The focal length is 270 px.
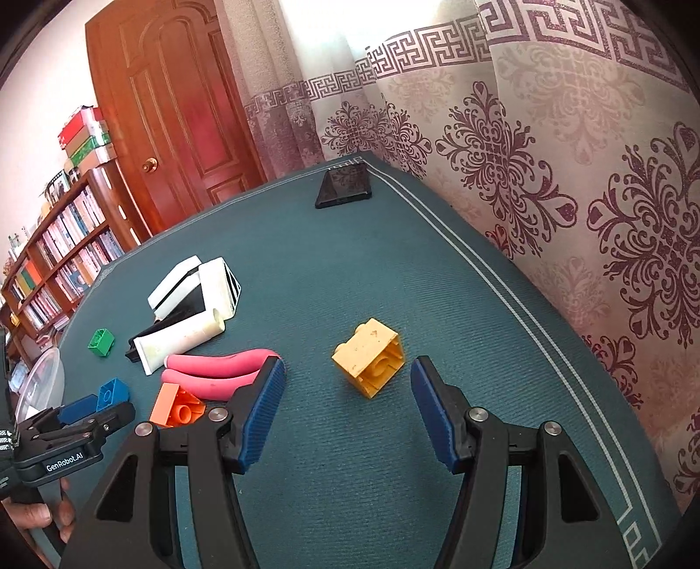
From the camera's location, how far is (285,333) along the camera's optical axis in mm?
202

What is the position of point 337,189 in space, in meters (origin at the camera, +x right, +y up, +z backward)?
(-0.012, 0.149, -0.371)

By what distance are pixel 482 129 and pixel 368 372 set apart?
245 mm

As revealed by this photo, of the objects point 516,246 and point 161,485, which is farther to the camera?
point 516,246

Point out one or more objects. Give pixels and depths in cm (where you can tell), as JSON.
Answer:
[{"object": "yellow block", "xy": [370, 357], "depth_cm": 13.0}, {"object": "curtain", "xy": [591, 210]}]

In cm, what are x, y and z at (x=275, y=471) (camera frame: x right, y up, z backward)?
(-4.0, -10.2, -12.4)

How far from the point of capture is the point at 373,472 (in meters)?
0.114

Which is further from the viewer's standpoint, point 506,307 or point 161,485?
point 506,307

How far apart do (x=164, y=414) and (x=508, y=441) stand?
0.595 feet

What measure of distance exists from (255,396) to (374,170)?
0.420 meters

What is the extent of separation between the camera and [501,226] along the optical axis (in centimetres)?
25.8

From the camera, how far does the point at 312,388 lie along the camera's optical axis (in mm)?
161

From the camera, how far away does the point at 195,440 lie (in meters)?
0.061

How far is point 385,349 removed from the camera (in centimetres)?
13.7

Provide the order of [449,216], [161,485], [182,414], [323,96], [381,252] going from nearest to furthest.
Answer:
[161,485]
[182,414]
[381,252]
[449,216]
[323,96]

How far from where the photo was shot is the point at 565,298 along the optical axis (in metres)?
0.140

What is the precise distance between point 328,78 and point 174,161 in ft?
3.059

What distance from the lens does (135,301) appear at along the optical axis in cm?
31.5
